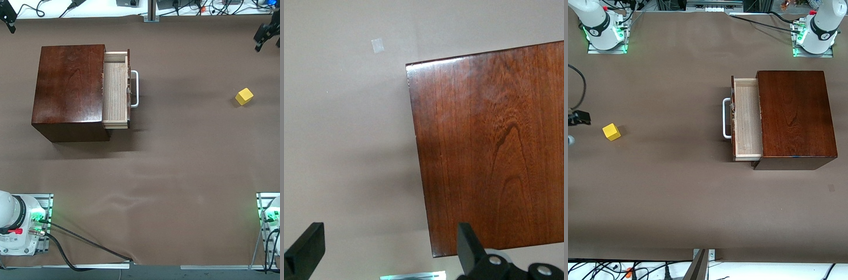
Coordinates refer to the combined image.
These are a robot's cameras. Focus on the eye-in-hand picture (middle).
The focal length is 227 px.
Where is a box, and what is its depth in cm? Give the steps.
Position in the image: (497, 145)
Endpoints: (490, 51), (518, 247)
Size in pixels = sqrt((518 - 490)^2 + (247 - 51)^2) = 198 px
True size: about 34.3 cm
Distance from the camera = focal length * true size / size in pixels = 227 * 34.3 / 198 = 39.3 cm
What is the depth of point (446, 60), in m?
0.339
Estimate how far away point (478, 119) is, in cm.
35.6
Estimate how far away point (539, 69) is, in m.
0.339
